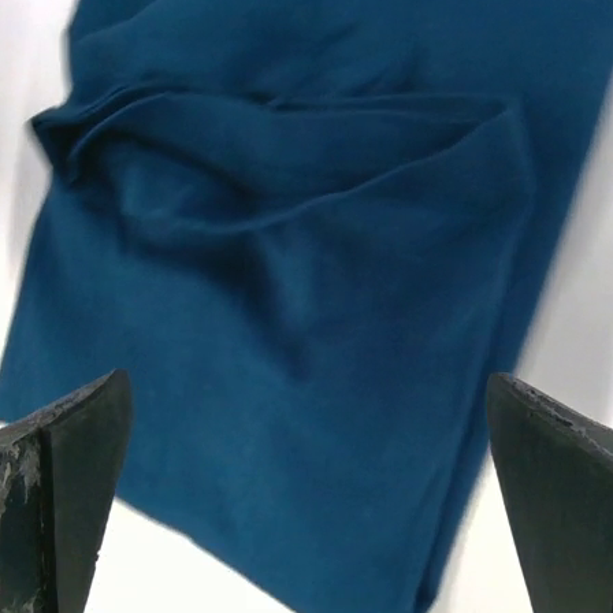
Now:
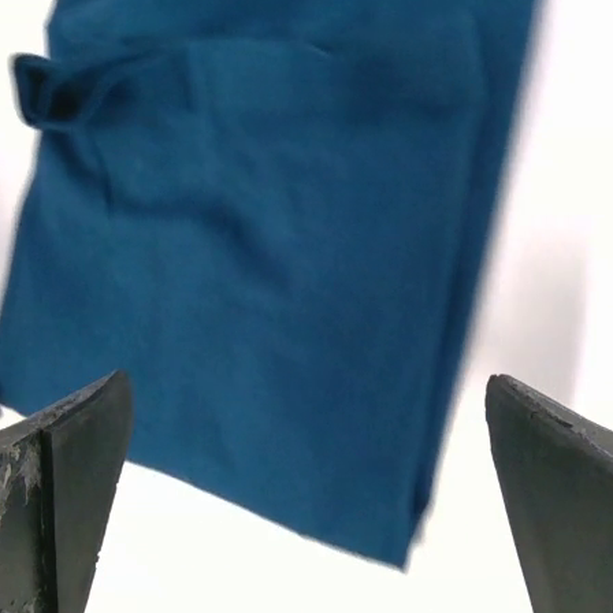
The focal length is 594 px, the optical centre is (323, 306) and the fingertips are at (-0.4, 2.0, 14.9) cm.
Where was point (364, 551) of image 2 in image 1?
out of view
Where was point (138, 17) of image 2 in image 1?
[161, 50]
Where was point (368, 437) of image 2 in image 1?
[377, 530]
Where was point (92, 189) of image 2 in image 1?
[105, 227]
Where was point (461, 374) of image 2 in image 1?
[481, 476]
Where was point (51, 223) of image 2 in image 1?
[61, 253]
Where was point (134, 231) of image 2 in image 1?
[147, 278]
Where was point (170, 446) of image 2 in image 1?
[173, 502]
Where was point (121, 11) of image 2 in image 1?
[142, 43]
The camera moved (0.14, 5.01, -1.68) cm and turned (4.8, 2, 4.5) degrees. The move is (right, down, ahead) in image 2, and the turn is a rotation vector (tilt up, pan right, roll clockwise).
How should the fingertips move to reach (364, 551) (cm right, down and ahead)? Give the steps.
Same point in image 1: out of view, so can't triangulate
Depth by eye ~ 23.2 cm
Right of the camera = (x - centre x) * depth / focal length = (364 - 323) * 23.2 / 594 = 1.6 cm
Down from the camera = (y - centre y) * depth / focal length = (551 - 306) * 23.2 / 594 = 9.6 cm
Offset = (right, down, depth) - fingertips = (1.6, 9.6, 23.2) - (-0.4, 2.0, 14.9) = (2.0, 7.6, 8.3) cm
Is that point where the fingertips would close? no
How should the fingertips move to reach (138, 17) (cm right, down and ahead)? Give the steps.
Same point in image 1: (161, 50)
Lens distortion: small
Without the rotation = (161, 50) rotated by (-4.8, -2, -4.5) degrees = (127, 119)
Parallax in y = 119 - 17 = 102 px
Pixels from centre = 119 - 306 = -187 px
Depth = (focal length * move down - pixels from centre * move ahead) / parallax = (594 * 5.01 - (-187) * (-1.68)) / 102 = (2975.94 - 314.16) / 102 = 2661.78 / 102 = 26.1 cm
Right of the camera ~ -8.2 cm
Down from the camera ~ -12.9 cm
Offset = (right, down, depth) - fingertips = (-8.2, -12.9, 26.1) - (-0.4, 2.0, 14.9) = (-7.8, -14.9, 11.2) cm
Is that point where the fingertips would close? no
